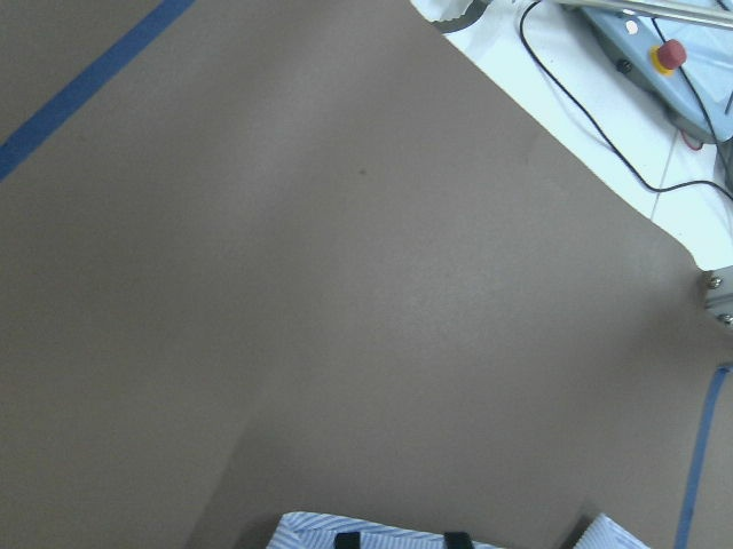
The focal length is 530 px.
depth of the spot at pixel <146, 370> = 21.6 centimetres.
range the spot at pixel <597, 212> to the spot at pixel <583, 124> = 24.0 centimetres.
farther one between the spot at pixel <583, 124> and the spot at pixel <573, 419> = The spot at pixel <583, 124>.
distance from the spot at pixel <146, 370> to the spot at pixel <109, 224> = 6.3 centimetres.
